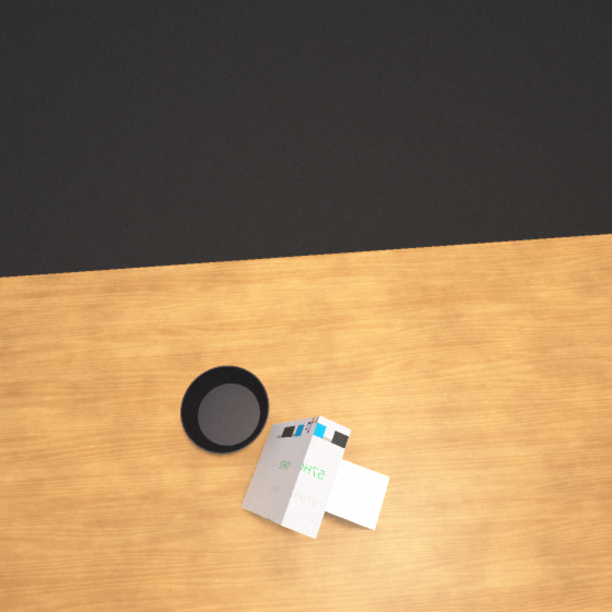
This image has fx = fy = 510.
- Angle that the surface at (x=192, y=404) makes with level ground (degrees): 65 deg
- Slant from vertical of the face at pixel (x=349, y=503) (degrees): 90 deg
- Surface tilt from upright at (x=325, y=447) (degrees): 68 deg
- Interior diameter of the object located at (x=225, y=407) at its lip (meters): 0.10 m
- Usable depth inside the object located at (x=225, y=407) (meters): 0.03 m
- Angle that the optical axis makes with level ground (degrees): 66 deg
